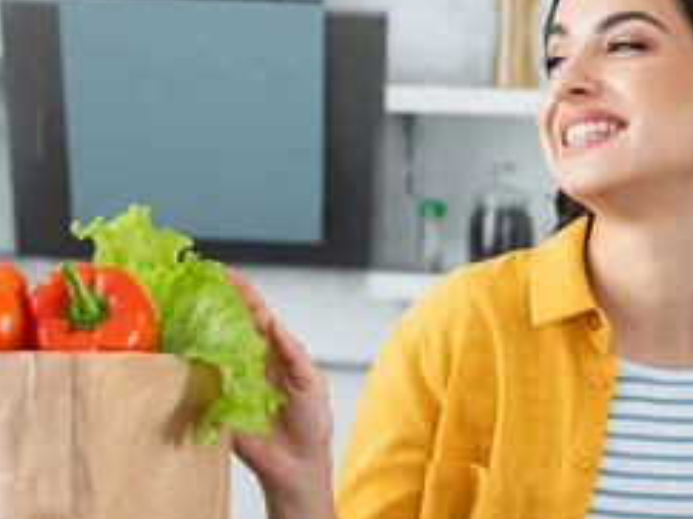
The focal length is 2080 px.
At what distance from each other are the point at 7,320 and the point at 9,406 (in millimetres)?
81

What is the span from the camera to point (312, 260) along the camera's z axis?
10.2 feet

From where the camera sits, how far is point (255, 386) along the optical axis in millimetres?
1207

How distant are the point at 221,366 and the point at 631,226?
1.98 ft

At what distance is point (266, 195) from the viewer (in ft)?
9.96

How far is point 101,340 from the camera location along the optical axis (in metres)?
1.17

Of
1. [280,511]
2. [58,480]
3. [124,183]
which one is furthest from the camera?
[124,183]

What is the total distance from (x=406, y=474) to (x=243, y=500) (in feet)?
5.29

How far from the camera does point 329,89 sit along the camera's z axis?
297cm

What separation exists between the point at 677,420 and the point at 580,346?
0.32ft

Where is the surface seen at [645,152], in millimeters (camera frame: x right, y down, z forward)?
(236, -84, 1630)

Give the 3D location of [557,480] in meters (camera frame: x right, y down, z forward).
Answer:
(0.17, 0.18, 1.65)

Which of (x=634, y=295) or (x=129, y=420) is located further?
(x=634, y=295)

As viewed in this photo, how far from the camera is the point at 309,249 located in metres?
3.11

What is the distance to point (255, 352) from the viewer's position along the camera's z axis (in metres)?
1.21

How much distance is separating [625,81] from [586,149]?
6cm

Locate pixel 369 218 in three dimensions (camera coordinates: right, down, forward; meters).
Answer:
(0.03, -0.06, 3.08)

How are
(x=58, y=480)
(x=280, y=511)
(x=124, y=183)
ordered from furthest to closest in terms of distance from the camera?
(x=124, y=183), (x=280, y=511), (x=58, y=480)

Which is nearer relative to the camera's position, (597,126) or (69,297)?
(69,297)

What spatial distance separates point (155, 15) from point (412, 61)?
0.44m

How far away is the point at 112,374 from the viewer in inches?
44.2

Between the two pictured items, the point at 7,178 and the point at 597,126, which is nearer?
the point at 597,126

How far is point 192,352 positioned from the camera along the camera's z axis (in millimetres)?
1184
